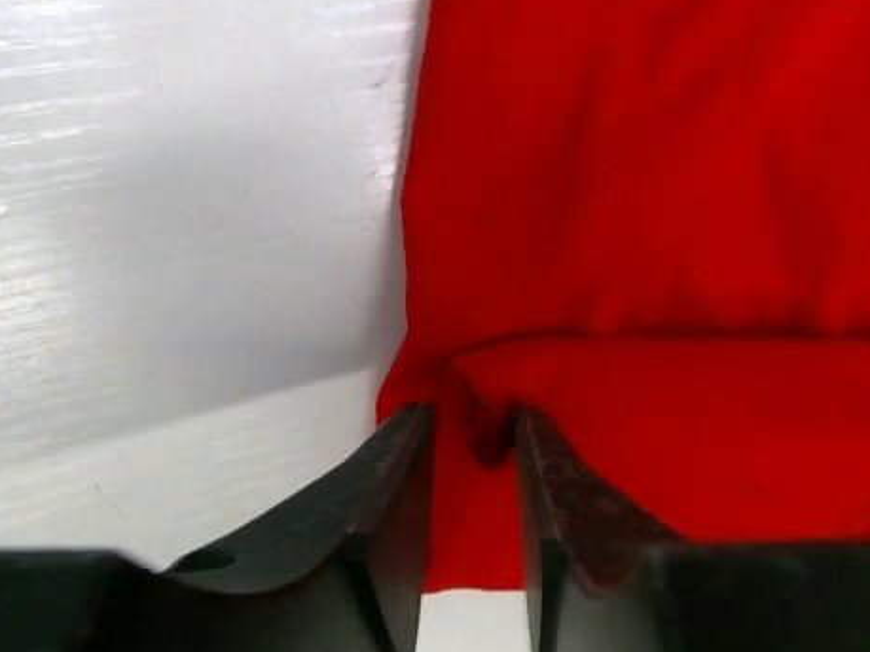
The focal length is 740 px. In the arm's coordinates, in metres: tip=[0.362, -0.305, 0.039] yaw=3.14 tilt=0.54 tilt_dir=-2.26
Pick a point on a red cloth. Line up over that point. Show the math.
Red cloth: at (785, 112)
Spot straight below the gripper: (457, 393)
Error right in the picture ≈ 0.080 m
Error up in the picture ≈ 0.052 m
Picture right, in the arm's axes = (cos(yaw), sin(yaw)) = (cos(3.14), sin(3.14)) = (-1.000, 0.002)
Picture up, in the arm's axes = (-sin(yaw), cos(yaw)) = (-0.002, -1.000)
Move = error right × picture right + error up × picture up = 0.080 × (-1.000, 0.002) + 0.052 × (-0.002, -1.000) = (-0.080, -0.052) m
Target = tip + move = (0.362, -0.305) + (-0.080, -0.052) = (0.282, -0.357) m
Distance to move = √((-0.080)² + (-0.052)²) = 0.095 m
Lined up before the move (within 0.02 m)? 0.095 ≥ 0.02, so no
